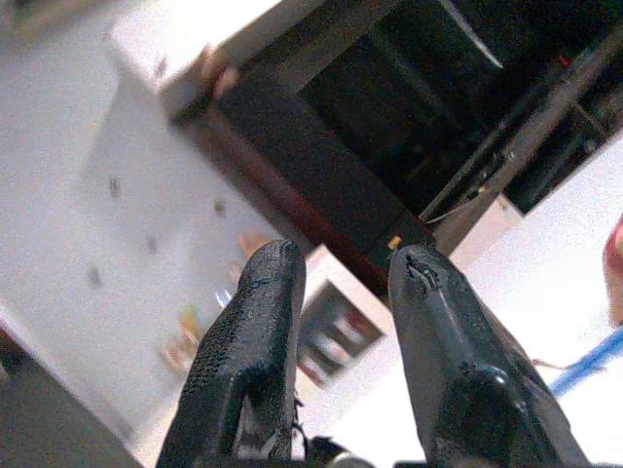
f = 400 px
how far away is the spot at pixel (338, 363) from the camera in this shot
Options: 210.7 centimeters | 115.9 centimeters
115.9 centimeters

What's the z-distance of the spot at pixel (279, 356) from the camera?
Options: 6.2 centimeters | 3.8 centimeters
6.2 centimeters

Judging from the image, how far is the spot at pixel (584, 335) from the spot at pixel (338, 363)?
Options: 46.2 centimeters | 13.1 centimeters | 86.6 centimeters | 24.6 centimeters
86.6 centimeters

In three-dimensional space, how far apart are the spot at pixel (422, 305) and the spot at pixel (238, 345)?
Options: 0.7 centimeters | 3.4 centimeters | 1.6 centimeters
3.4 centimeters

